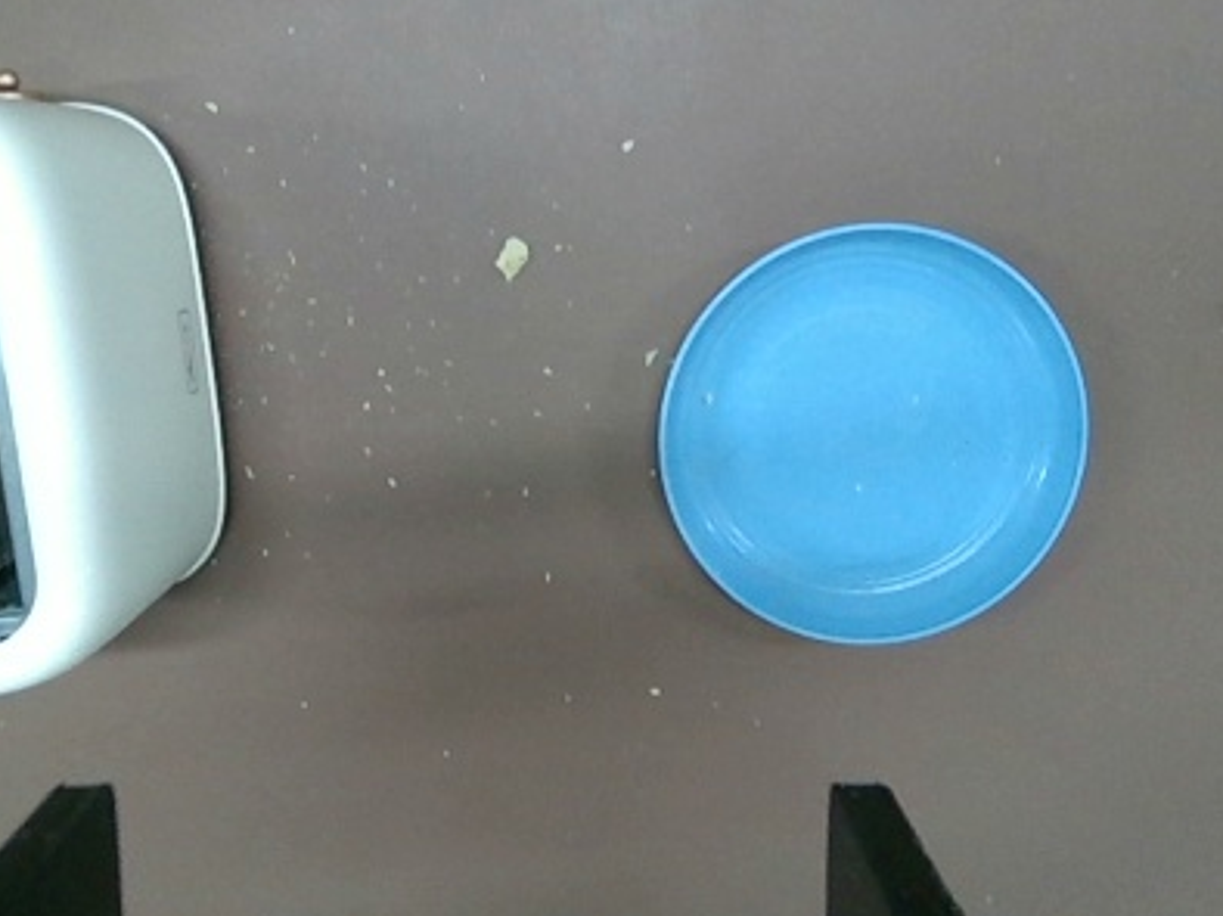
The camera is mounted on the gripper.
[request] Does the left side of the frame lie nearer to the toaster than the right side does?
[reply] yes
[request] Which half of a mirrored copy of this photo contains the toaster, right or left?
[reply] right
